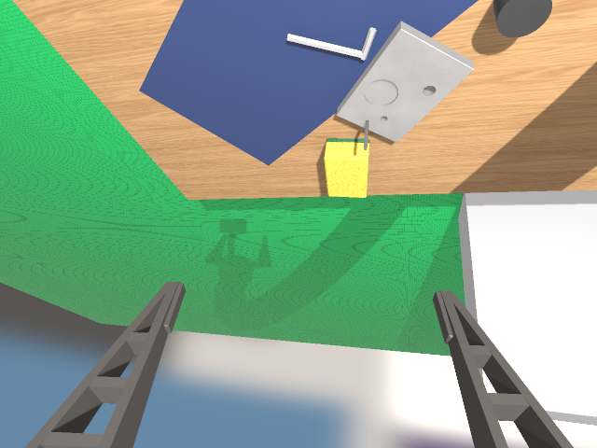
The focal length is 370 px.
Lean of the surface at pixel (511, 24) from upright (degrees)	90°
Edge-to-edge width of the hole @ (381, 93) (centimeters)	4 cm
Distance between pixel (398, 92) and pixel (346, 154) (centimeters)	11 cm
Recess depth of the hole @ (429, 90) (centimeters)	1 cm
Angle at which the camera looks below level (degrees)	29°
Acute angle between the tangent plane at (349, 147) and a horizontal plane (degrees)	88°
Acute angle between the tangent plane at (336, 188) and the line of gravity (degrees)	90°
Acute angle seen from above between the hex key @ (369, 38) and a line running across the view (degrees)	9°
